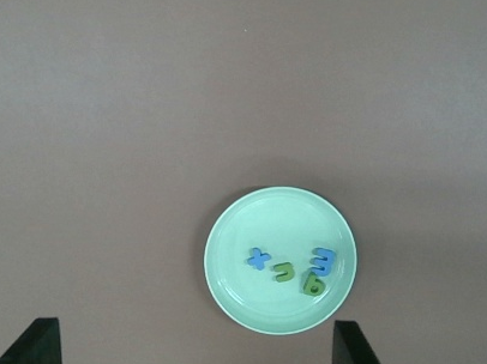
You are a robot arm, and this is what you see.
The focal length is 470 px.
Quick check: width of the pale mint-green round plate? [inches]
7.8 inches

